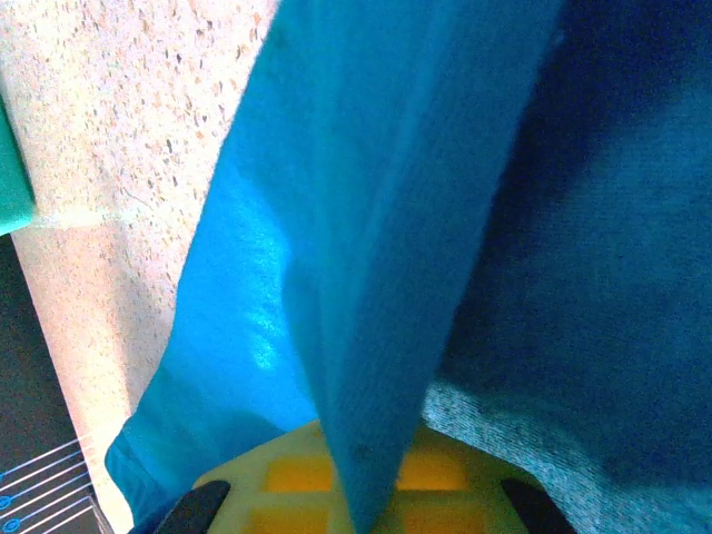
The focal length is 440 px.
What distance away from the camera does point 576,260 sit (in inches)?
2.54

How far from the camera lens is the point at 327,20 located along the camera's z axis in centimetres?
8.1

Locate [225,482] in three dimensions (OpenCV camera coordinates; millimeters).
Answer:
(-19, 31, 63)

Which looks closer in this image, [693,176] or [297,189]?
[693,176]

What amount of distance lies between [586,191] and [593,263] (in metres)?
0.010

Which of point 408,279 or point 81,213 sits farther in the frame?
point 81,213

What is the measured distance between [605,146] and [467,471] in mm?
51

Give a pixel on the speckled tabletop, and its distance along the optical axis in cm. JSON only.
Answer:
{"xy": [132, 167], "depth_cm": 17.2}

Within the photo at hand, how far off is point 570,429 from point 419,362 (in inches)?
1.16

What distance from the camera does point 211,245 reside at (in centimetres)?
13.0

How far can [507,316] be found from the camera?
0.075 meters

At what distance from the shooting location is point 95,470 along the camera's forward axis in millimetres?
503

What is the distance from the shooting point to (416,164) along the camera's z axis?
6.7 centimetres

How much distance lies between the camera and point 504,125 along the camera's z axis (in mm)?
62

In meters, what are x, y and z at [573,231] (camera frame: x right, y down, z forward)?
(0.032, -0.006, 0.064)

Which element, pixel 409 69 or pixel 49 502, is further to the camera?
pixel 49 502

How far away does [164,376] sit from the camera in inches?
7.11
